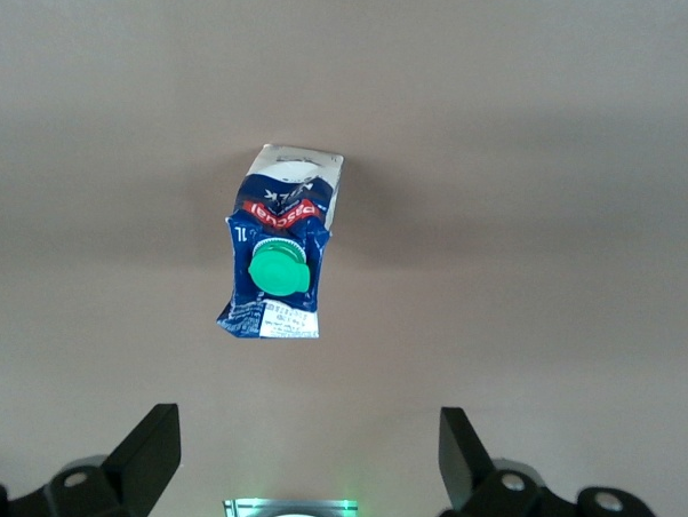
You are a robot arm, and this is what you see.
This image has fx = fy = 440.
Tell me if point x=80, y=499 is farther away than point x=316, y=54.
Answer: no
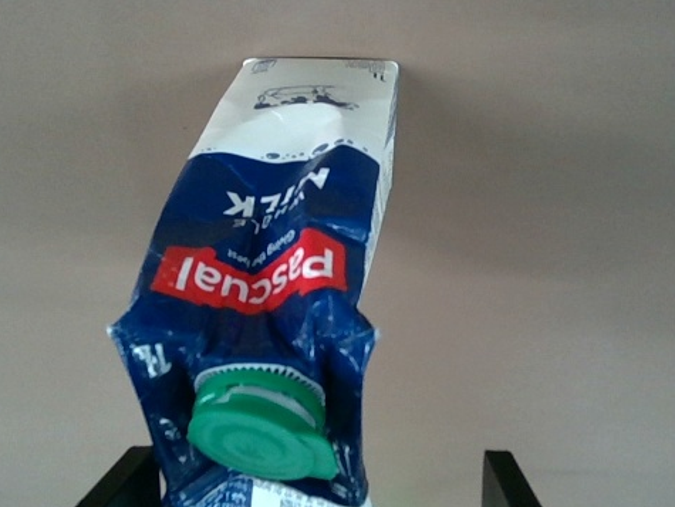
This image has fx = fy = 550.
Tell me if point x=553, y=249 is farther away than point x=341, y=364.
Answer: yes
